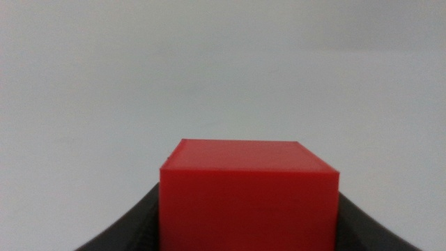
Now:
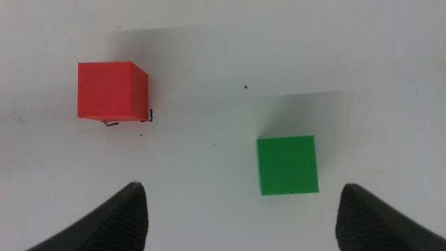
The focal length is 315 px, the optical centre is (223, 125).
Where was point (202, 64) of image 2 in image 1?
out of view
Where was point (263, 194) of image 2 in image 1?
out of view
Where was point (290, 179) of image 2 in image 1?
out of view
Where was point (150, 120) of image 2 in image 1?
out of view
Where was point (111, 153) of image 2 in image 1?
out of view
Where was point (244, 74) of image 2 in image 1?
out of view
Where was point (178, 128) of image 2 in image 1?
out of view
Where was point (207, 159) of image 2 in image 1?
out of view
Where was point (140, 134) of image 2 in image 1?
out of view
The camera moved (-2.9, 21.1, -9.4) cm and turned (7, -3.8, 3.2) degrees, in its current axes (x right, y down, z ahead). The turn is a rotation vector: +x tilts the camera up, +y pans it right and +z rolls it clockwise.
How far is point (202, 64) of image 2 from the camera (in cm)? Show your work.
Same point in image 1: out of view, so can't triangulate
Depth ≈ 33.4 cm
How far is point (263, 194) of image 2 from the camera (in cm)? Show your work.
Same point in image 1: out of view, so can't triangulate
Depth ≈ 27.2 cm
